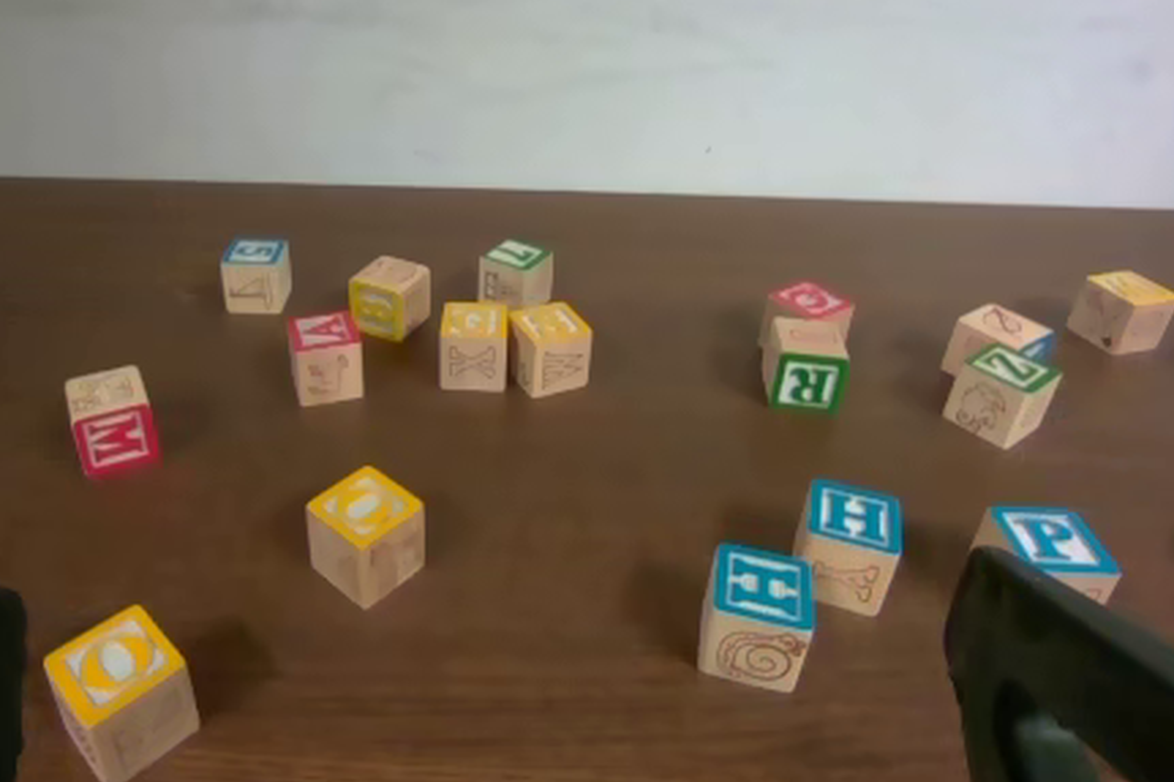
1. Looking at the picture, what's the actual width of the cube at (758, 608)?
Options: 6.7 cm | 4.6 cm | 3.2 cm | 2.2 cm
3.2 cm
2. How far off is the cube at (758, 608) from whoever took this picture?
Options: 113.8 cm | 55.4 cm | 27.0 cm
27.0 cm
